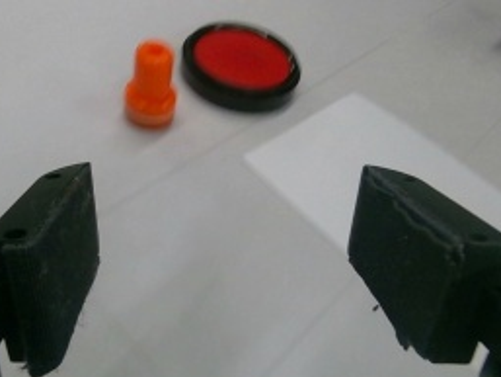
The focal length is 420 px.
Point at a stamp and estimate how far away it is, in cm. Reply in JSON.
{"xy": [151, 84], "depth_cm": 19.5}
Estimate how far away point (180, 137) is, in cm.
21.3
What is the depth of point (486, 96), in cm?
27.9
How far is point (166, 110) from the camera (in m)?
0.21
